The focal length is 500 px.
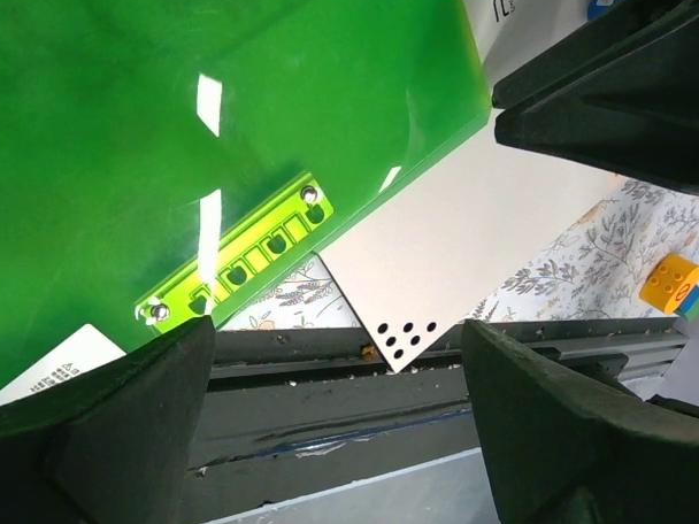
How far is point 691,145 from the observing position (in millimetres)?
185

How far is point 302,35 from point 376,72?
40mm

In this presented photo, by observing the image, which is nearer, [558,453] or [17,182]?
[558,453]

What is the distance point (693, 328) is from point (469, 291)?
61.8 cm

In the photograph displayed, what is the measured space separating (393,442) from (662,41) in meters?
0.354

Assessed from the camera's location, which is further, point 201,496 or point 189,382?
point 201,496

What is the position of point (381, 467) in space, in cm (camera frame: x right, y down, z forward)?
(2.8, 18.3, 43.8)

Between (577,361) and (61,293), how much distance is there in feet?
1.733

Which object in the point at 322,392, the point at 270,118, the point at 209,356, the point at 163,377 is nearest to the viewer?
the point at 163,377

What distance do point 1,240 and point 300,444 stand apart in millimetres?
245

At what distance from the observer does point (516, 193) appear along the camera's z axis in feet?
1.079

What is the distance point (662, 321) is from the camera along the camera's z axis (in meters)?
0.689

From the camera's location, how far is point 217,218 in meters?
0.220

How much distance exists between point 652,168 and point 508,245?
161 mm

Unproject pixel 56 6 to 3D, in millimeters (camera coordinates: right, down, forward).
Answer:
(-97, -85, 162)

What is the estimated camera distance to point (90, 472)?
0.075 meters

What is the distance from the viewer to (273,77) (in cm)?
20.7

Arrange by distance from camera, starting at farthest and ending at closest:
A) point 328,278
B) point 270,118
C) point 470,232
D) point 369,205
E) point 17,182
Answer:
point 470,232, point 328,278, point 369,205, point 270,118, point 17,182

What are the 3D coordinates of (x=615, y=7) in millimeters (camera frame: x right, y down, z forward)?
(125, -120, 232)

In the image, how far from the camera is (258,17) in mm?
195

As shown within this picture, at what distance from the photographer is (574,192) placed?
360 millimetres

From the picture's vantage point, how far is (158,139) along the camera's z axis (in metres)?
0.195

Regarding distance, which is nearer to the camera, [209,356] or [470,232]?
[209,356]
